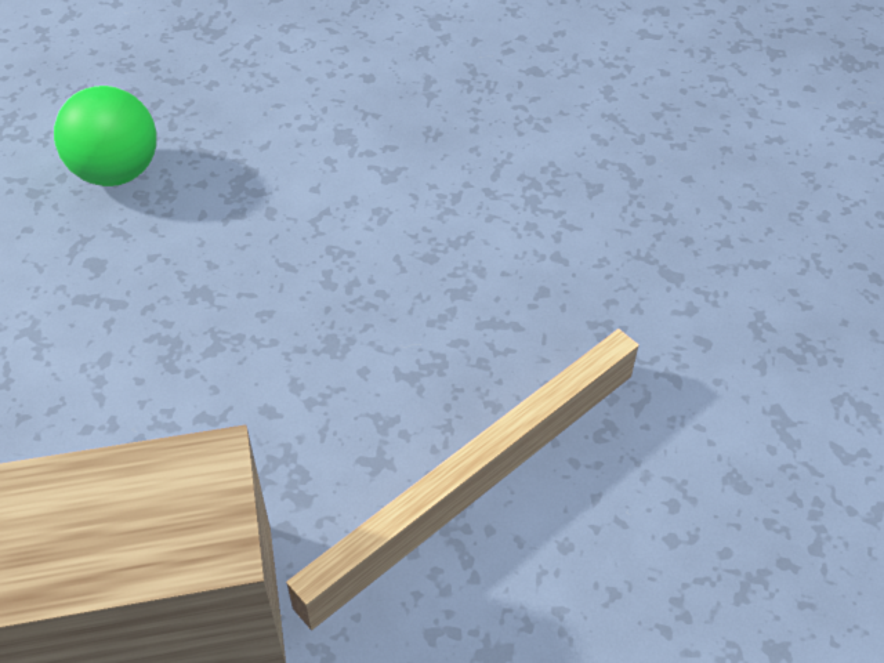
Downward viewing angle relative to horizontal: 52 degrees
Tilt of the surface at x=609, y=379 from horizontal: 90 degrees
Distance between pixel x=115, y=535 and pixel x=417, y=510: 10.2 cm
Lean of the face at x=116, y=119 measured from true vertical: 53 degrees
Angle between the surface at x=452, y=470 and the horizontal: 0 degrees
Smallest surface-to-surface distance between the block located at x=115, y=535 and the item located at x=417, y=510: 0.4 cm
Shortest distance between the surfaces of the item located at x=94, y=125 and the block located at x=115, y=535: 16.9 cm
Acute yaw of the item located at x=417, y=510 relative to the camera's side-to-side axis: 42 degrees
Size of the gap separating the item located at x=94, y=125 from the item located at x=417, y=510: 19.8 cm
